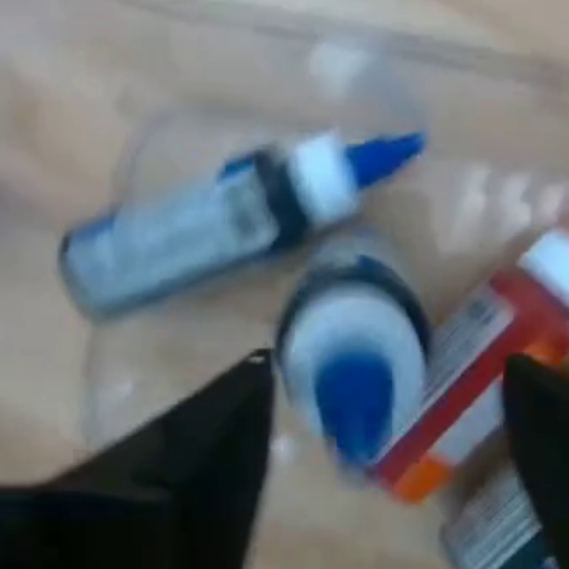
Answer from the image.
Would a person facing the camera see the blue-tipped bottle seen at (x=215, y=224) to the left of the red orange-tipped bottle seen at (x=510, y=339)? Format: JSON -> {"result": "no"}
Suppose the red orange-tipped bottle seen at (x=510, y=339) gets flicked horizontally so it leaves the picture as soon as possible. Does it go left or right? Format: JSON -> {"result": "right"}
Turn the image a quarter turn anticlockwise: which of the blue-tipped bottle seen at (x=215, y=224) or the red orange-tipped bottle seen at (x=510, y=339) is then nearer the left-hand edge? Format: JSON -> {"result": "the blue-tipped bottle"}
